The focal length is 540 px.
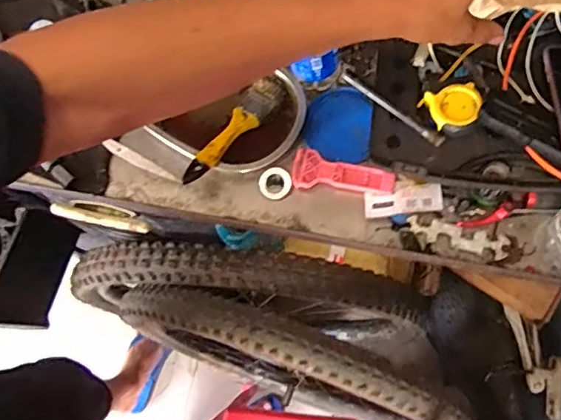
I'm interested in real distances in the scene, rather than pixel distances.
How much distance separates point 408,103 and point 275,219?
208 mm

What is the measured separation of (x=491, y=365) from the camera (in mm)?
1111

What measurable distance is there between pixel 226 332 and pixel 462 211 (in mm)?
376

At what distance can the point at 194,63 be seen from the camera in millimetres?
356

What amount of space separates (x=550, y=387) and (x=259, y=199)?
2.519ft

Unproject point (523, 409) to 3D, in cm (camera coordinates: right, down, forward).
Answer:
(52.4, 42.5, 113.0)

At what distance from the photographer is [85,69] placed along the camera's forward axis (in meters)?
0.34

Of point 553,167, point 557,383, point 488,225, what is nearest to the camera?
point 553,167

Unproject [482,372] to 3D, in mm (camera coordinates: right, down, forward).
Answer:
(432, 341, 1122)

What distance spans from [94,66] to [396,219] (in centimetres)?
37.6

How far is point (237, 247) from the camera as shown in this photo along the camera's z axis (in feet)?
2.65

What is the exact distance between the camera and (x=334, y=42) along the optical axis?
1.269 feet

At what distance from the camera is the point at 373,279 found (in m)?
0.86

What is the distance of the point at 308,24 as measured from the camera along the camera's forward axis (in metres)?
0.37

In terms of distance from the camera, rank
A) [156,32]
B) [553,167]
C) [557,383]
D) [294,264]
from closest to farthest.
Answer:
1. [156,32]
2. [553,167]
3. [294,264]
4. [557,383]

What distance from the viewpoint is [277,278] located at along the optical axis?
0.81 metres

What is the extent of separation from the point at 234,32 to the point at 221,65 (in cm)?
2.3

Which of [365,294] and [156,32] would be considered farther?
[365,294]

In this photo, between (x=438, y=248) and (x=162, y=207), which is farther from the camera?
(x=162, y=207)

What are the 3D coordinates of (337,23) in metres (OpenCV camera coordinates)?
(0.042, -0.136, 0.374)

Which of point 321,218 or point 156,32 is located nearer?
point 156,32

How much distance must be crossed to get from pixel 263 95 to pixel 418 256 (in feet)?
0.90

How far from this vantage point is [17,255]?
3.690 ft
